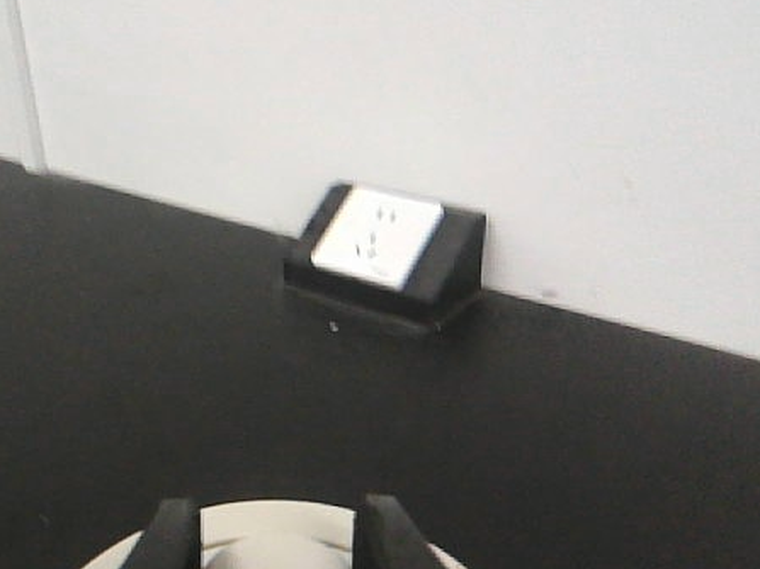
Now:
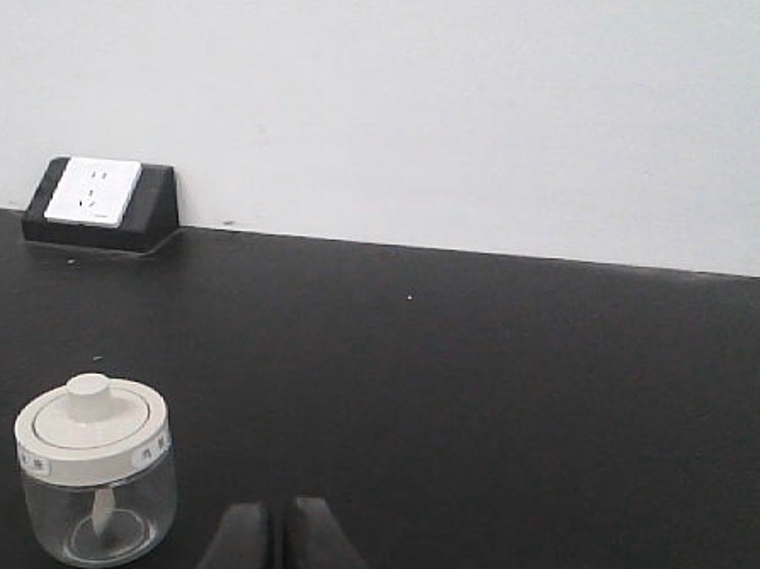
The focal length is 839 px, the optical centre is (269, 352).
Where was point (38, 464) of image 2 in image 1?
out of view
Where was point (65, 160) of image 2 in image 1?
[347, 188]
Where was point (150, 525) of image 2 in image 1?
out of view
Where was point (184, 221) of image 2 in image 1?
[487, 282]
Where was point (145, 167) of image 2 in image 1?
[448, 211]
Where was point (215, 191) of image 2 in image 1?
[538, 249]
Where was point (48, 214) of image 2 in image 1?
[316, 259]
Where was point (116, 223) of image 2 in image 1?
[399, 285]
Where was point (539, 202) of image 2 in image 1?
out of view
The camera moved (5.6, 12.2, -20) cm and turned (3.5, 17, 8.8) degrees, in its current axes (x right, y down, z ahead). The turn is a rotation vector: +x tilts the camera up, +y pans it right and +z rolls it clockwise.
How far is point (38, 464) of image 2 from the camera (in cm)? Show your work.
Same point in image 1: out of view, so can't triangulate
Depth by eye ≈ 43.0 cm
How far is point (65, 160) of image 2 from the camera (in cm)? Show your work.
Same point in image 1: (347, 188)
Lens distortion: small
With the camera's turn undone = (347, 188) rotated by (-3.5, -17, -8.8) degrees = (74, 247)
Parallax in y = 247 − 160 = 87 px
Pixels from centre = 247 − 352 = -105 px
Depth = (focal length × move down − pixels from centre × move ahead) ÷ parallax = (839 × 12.2 − (-105) × (-20)) ÷ 87 = (10235.8 − 2100) ÷ 87 = 8135.8 ÷ 87 = 93.5 cm
